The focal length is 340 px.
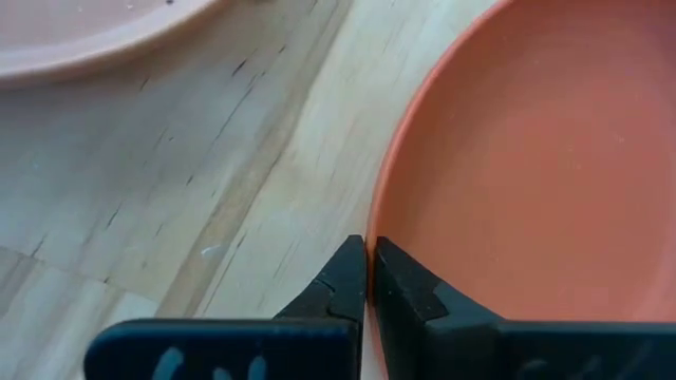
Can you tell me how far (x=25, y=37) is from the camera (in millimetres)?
82

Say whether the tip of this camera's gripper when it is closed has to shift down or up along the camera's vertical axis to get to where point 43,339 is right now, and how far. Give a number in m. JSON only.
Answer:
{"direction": "down", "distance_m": 0.018}

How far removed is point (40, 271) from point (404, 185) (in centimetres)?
10.3

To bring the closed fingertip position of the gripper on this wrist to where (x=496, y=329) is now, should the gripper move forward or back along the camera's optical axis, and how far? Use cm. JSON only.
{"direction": "back", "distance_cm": 7.2}

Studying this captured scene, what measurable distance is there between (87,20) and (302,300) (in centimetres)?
9.1

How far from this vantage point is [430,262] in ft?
0.410

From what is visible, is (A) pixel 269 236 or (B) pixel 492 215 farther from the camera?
(B) pixel 492 215

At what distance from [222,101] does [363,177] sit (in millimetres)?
57

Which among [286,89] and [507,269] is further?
[507,269]

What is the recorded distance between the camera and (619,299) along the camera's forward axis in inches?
6.22

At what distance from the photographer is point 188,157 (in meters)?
0.101

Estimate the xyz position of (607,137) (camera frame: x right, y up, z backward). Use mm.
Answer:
(114, 24, -144)

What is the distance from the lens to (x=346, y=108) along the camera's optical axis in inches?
4.99

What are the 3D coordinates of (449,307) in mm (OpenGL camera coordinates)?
(20, -21, -63)

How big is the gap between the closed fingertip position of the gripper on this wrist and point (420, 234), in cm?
2.3

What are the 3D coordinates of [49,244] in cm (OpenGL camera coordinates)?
(-7.3, -1.3, -8.5)

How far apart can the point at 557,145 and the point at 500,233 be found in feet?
0.142

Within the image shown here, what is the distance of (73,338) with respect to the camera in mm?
88

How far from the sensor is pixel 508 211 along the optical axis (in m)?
0.136

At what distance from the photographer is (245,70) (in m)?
0.109

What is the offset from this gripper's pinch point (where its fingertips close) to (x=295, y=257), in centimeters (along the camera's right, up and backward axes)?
(-2.6, -0.3, -0.8)

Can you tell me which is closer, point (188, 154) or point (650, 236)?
point (188, 154)

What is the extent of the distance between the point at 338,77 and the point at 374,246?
0.065m

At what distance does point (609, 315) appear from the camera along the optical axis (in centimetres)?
15.7

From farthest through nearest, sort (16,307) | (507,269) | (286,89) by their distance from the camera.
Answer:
(507,269) > (286,89) > (16,307)

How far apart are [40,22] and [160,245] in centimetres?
6.3

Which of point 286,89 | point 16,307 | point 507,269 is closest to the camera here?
point 16,307
